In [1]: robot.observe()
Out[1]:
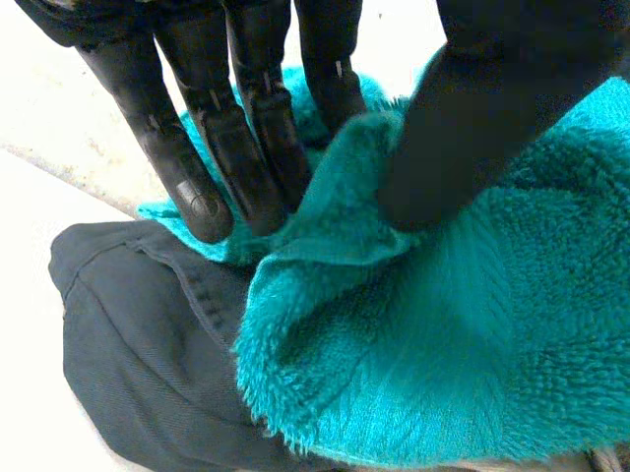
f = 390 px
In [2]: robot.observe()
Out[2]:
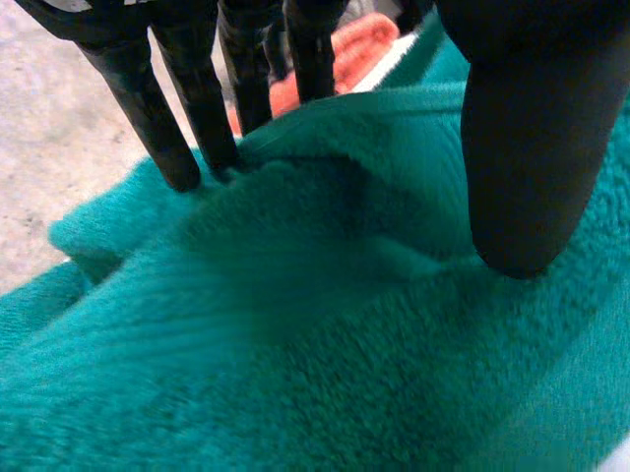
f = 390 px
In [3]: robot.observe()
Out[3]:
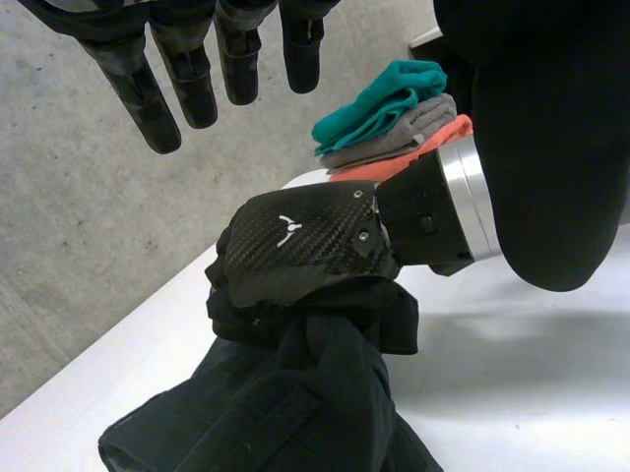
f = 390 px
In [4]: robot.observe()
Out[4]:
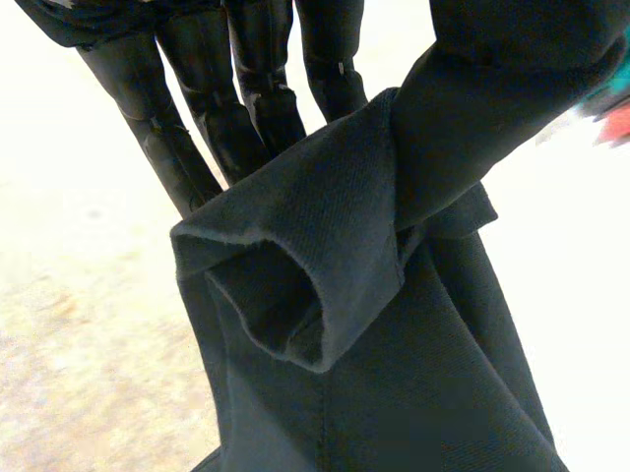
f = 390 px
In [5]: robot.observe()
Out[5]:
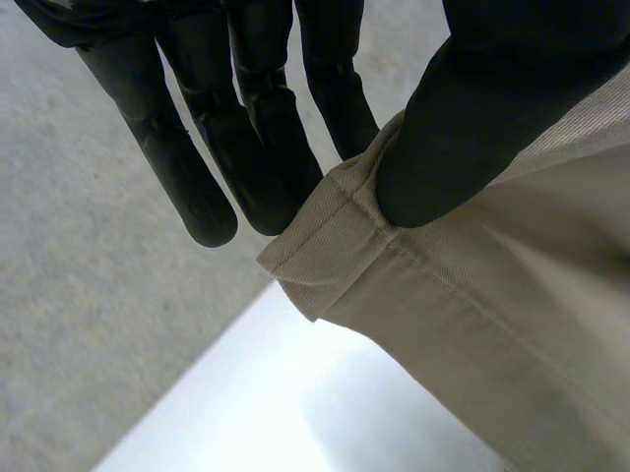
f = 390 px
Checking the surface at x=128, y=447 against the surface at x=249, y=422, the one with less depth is the surface at x=249, y=422.
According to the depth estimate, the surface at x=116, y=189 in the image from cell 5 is 58.8 centimetres from the camera.
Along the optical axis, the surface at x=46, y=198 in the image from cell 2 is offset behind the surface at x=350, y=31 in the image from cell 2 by 14.5 centimetres.
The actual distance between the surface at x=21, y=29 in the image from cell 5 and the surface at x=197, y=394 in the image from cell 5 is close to 56.3 centimetres.
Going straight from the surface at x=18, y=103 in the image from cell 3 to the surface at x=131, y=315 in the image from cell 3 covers 35.9 centimetres.
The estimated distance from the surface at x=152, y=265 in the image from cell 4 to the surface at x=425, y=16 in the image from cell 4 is 79.4 centimetres.
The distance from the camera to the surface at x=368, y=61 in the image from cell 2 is 49.4 centimetres.
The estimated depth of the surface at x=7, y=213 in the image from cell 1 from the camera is 34.1 centimetres.
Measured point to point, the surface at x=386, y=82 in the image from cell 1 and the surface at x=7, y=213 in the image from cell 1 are 42.2 centimetres apart.
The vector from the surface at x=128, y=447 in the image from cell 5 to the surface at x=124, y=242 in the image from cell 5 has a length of 30.3 centimetres.
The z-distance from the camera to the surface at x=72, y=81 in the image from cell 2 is 65.1 centimetres.
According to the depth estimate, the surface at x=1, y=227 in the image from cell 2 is 56.3 centimetres from the camera.
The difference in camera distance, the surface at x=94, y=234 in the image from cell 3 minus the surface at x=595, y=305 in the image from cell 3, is 34.9 centimetres.
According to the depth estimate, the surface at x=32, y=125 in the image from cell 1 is 41.7 centimetres from the camera.
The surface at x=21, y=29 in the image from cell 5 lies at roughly 53.2 centimetres from the camera.
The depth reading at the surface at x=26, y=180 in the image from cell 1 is 39.4 centimetres.
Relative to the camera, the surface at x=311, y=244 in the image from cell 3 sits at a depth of 19.9 centimetres.
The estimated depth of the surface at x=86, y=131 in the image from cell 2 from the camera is 66.2 centimetres.
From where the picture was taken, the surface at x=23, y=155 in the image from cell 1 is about 42.1 centimetres away.
